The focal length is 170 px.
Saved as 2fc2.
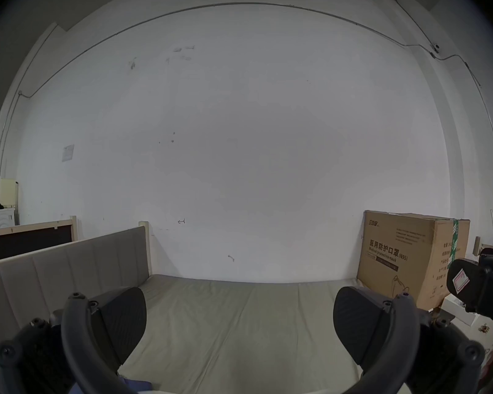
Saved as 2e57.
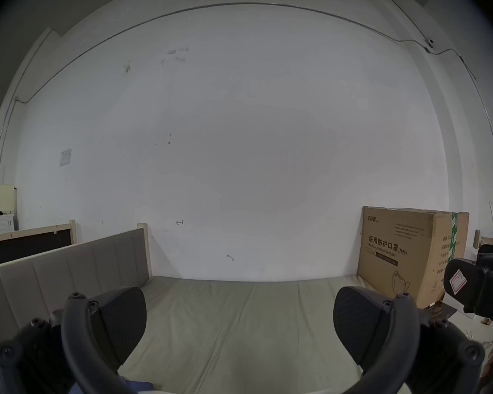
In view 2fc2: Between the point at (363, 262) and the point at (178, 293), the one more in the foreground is the point at (178, 293).
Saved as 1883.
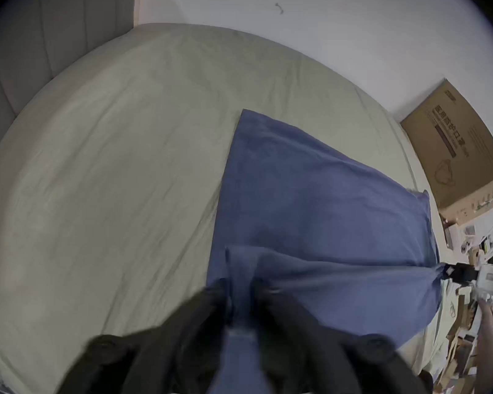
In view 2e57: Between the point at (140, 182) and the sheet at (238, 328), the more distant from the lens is the point at (140, 182).
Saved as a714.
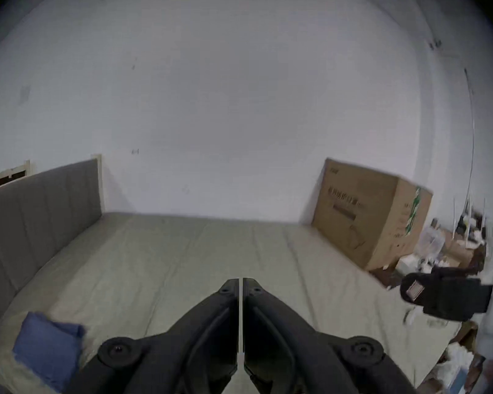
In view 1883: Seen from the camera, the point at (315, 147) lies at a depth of 25.1cm.
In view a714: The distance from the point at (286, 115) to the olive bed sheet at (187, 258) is 97.9cm.
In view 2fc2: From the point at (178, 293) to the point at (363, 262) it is 122.3cm.
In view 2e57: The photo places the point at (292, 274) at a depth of 105.7cm.
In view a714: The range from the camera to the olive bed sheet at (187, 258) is 65.7cm.
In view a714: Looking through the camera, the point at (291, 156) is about 109.9cm away.
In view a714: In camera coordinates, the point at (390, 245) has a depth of 69.3cm.
